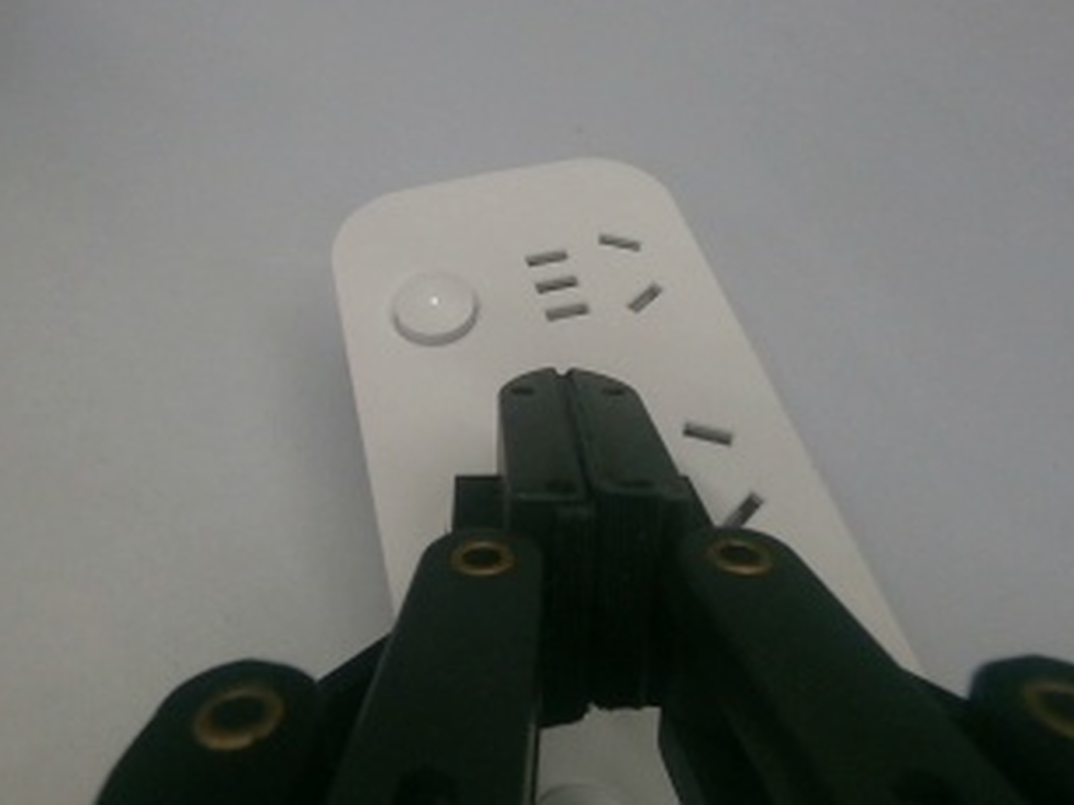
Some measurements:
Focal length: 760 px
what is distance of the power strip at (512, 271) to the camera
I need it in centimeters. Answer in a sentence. From where the picture was taken, the power strip at (512, 271) is about 14.3 centimeters away.
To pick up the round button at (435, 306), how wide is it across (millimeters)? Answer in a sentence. Edge to edge, the round button at (435, 306) spans 15 millimeters.
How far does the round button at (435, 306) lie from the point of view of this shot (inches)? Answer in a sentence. The round button at (435, 306) has a depth from the camera of 5.3 inches.
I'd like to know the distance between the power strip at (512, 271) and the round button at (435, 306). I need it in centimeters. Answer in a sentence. The actual distance between the power strip at (512, 271) and the round button at (435, 306) is close to 1.7 centimeters.
